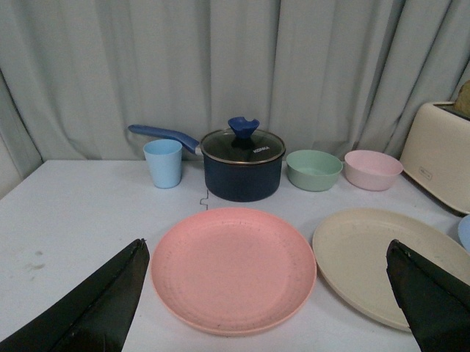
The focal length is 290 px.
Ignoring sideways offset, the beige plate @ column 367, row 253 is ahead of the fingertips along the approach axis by 25.7 centimeters.
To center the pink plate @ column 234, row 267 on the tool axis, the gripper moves 0.8 centimeters to the left and 25.8 centimeters down.
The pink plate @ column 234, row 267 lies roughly 34.8 centimeters from the fingertips.
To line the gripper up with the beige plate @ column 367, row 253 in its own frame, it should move 19.8 centimeters to the right and 25.5 centimeters down.
